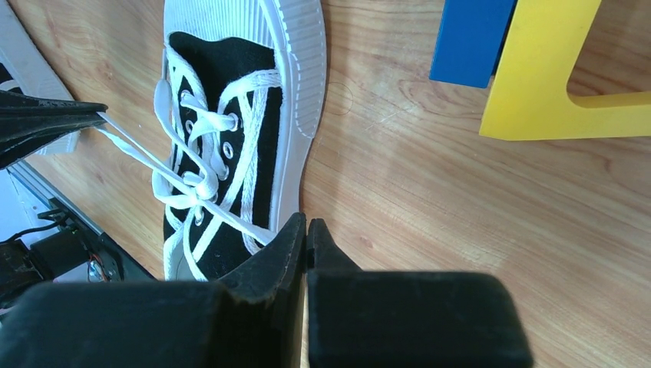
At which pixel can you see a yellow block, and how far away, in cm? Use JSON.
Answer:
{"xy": [553, 92], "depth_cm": 9.9}

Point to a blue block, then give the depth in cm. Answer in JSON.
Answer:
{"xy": [472, 38], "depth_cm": 10.3}

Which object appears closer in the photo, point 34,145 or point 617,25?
point 617,25

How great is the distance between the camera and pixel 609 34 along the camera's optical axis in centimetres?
10.8

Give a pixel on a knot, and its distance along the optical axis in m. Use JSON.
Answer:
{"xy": [203, 184], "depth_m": 0.197}

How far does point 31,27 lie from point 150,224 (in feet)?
0.799

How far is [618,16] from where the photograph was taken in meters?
0.106

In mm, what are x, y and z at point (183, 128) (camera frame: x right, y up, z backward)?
(-86, 33, -205)

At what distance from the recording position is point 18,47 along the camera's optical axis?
13.37 inches

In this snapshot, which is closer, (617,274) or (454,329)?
(454,329)

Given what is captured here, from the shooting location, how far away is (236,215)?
0.199 metres

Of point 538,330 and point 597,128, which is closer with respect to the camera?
point 597,128

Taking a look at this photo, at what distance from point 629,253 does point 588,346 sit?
55mm

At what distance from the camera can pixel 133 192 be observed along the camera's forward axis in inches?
14.66

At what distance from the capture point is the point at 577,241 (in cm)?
13.9

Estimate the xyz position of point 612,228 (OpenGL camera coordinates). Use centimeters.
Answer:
(11.6, -1.8, -13.0)

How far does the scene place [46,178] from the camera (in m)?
0.549

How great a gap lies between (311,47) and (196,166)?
0.104m

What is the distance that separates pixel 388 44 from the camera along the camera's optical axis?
0.492 ft

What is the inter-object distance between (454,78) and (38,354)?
118 mm
